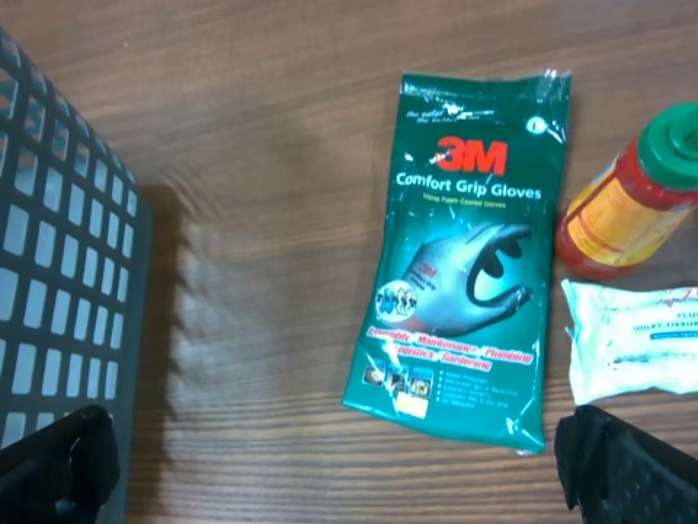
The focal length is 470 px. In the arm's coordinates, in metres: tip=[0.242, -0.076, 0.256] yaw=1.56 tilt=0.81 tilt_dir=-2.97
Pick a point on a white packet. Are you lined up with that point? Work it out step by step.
White packet: pixel (678, 341)
Where the gripper would land if it went straight down: (407, 429)
Error right in the picture: about 0.173 m
Error up in the picture: about 0.054 m
Picture right, in the arm's axes = (cos(yaw), sin(yaw)) = (cos(1.56), sin(1.56)) = (0.011, 1.000)
Picture up, in the arm's axes = (-sin(yaw), cos(yaw)) = (-1.000, 0.011)
Move = error right * picture right + error up * picture up = 0.173 * (0.011, 1.000) + 0.054 * (-1.000, 0.011) = (-0.052, 0.174) m
New position = tip + move = (0.242, -0.076) + (-0.052, 0.174) = (0.190, 0.098) m
Distance to move = sqrt((-0.052)^2 + 0.174^2) = 0.182 m
Lined up (within 0.02 m)? 0.182 >= 0.02, so no
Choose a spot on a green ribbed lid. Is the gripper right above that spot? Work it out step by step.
Green ribbed lid: pixel (690, 144)
Where the gripper would land if it went straight down: (407, 429)
Error right in the picture: about 0.139 m
Error up in the picture: about 0.124 m
Picture right, in the arm's axes = (cos(yaw), sin(yaw)) = (cos(1.56), sin(1.56)) = (0.011, 1.000)
Picture up, in the arm's axes = (-sin(yaw), cos(yaw)) = (-1.000, 0.011)
Move = error right * picture right + error up * picture up = 0.139 * (0.011, 1.000) + 0.124 * (-1.000, 0.011) = (-0.122, 0.140) m
New position = tip + move = (0.242, -0.076) + (-0.122, 0.140) = (0.120, 0.064) m
Distance to move = sqrt((-0.122)^2 + 0.140^2) = 0.186 m
Lined up (within 0.02 m)? 0.186 >= 0.02, so no
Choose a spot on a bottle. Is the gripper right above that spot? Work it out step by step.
Bottle: pixel (623, 217)
Where the gripper would land if it went straight down: (407, 429)
Error right in the picture: about 0.128 m
Error up in the picture: about 0.113 m
Picture right, in the arm's axes = (cos(yaw), sin(yaw)) = (cos(1.56), sin(1.56)) = (0.011, 1.000)
Picture up, in the arm's axes = (-sin(yaw), cos(yaw)) = (-1.000, 0.011)
Move = error right * picture right + error up * picture up = 0.128 * (0.011, 1.000) + 0.113 * (-1.000, 0.011) = (-0.112, 0.129) m
New position = tip + move = (0.242, -0.076) + (-0.112, 0.129) = (0.130, 0.053) m
Distance to move = sqrt((-0.112)^2 + 0.129^2) = 0.171 m
Lined up (within 0.02 m)? 0.171 >= 0.02, so no
